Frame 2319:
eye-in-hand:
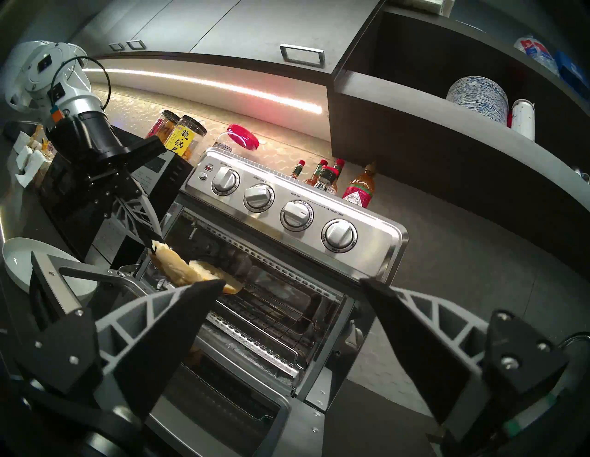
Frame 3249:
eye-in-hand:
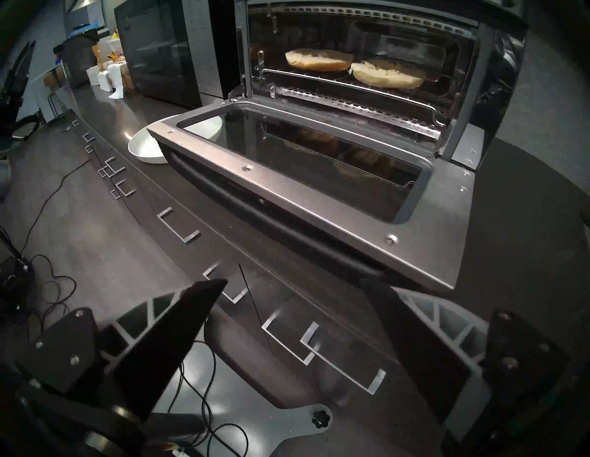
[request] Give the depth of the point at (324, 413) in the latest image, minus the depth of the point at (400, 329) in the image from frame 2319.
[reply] 58.2cm.
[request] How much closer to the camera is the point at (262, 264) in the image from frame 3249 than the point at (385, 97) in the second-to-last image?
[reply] 22.5cm.
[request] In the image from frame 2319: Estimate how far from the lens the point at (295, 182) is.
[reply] 36.6cm.
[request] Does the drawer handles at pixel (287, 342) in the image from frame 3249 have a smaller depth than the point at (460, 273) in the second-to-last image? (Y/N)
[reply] Y.
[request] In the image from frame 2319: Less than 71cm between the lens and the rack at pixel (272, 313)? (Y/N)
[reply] Y.
